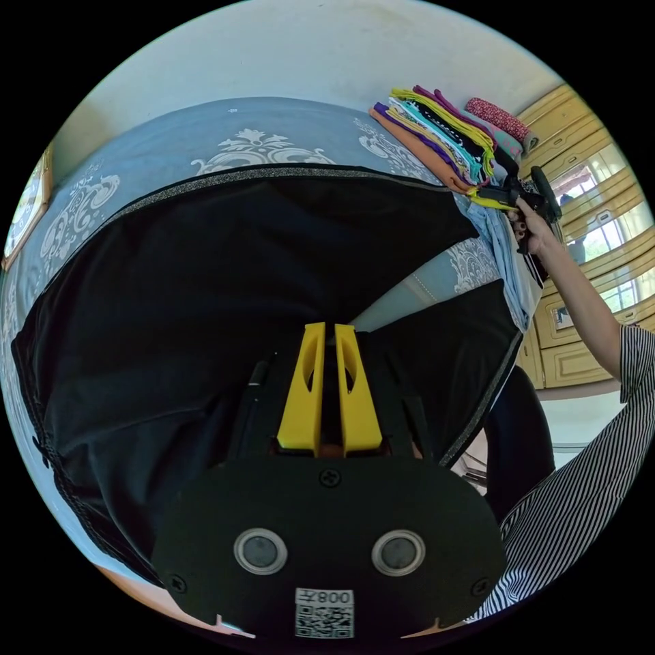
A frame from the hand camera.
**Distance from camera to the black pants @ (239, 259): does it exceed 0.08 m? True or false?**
True

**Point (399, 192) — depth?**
0.277 m

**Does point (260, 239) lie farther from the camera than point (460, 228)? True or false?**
False

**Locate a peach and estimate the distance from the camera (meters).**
This image doesn't seem to have a peach in it.

